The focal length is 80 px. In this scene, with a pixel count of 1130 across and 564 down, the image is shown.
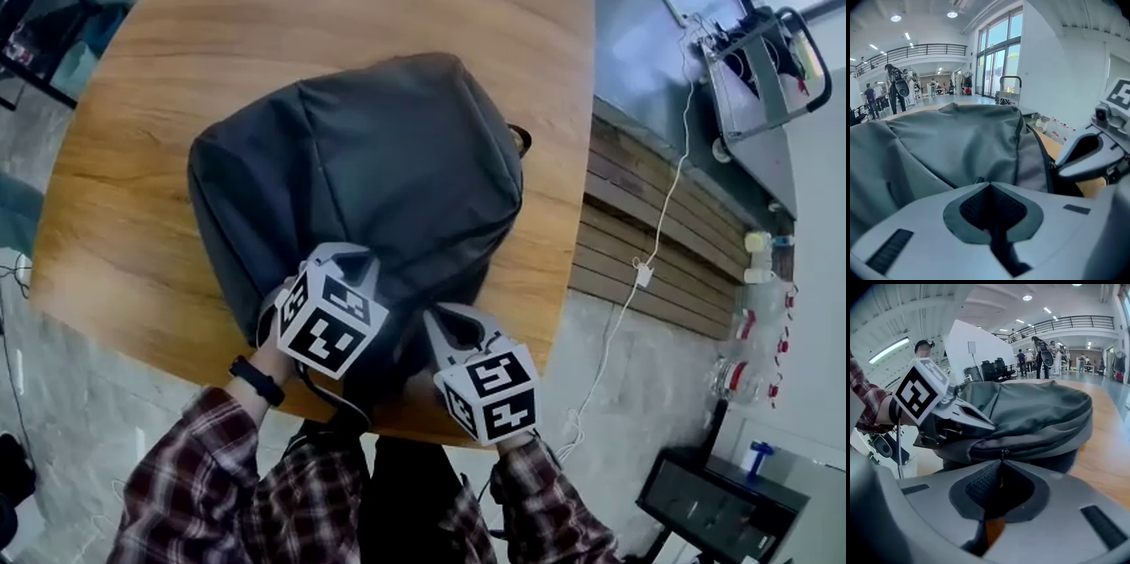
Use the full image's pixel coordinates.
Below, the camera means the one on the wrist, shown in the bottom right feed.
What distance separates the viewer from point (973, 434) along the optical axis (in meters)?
0.172

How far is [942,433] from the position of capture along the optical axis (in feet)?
0.503

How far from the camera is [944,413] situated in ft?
0.443

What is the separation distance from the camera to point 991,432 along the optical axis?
0.183 m

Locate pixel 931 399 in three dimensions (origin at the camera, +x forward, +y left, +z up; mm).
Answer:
(101, 81, 33)

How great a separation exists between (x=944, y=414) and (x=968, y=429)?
0.169 ft

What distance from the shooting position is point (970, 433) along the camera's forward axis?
6.54 inches

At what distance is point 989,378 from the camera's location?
332.8cm

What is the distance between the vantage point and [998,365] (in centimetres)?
316.0

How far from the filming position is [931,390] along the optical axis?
97 millimetres

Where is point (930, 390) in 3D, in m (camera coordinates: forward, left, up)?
(0.097, 0.082, 0.043)
